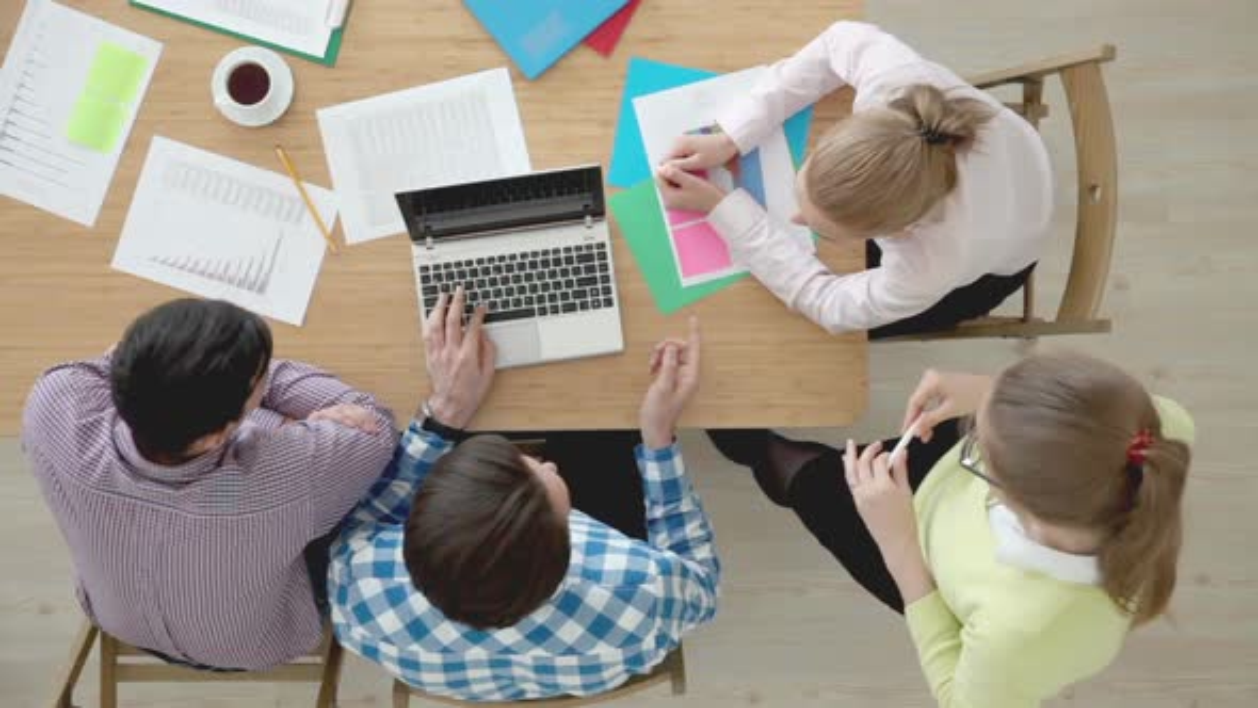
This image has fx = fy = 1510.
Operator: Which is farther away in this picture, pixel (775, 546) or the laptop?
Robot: pixel (775, 546)
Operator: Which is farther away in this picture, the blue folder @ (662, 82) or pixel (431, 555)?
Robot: blue folder @ (662, 82)
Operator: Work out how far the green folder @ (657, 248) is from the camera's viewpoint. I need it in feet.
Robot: 7.2
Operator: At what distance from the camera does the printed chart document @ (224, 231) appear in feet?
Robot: 7.2
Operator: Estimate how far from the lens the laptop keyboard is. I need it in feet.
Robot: 7.1
